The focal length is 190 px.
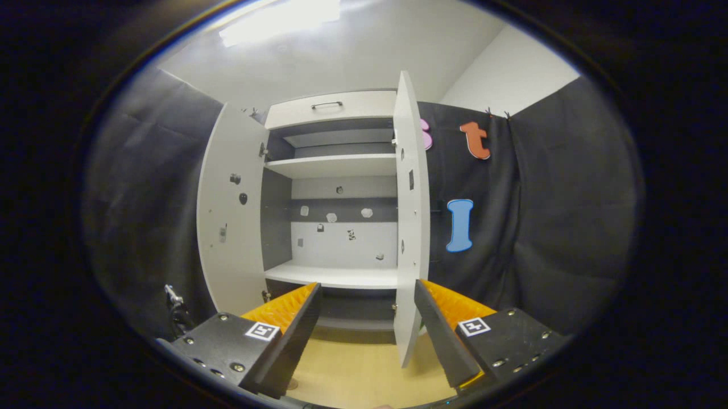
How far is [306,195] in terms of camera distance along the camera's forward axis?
826mm

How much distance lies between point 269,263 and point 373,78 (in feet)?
8.277

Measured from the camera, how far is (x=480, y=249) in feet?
2.916

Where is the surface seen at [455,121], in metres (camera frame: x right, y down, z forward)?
(0.563, -0.620, 0.910)

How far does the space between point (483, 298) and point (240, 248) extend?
1363 millimetres

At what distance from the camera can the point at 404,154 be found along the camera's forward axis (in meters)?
0.410

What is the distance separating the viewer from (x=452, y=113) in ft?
3.003

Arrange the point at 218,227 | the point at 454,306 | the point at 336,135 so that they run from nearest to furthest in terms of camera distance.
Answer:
the point at 454,306
the point at 218,227
the point at 336,135

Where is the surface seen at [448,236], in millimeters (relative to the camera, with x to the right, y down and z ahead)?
(450, 169, 899)

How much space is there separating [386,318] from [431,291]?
71.9 centimetres

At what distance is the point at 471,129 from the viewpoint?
901 mm

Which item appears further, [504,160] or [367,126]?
[504,160]

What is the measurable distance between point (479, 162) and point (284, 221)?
110.8 cm

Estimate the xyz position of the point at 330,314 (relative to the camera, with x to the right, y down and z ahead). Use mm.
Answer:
(-153, 541, 680)

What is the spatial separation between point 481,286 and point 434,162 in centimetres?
92.7

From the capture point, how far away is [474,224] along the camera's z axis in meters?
0.892

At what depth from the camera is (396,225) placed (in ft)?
2.651

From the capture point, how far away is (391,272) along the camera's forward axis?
711mm

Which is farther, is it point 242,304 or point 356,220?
point 356,220

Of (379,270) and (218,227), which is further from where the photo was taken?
(379,270)

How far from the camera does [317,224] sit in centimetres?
82.4

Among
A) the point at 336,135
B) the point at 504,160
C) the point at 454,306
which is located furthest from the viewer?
the point at 504,160

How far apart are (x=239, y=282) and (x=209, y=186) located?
32.2cm
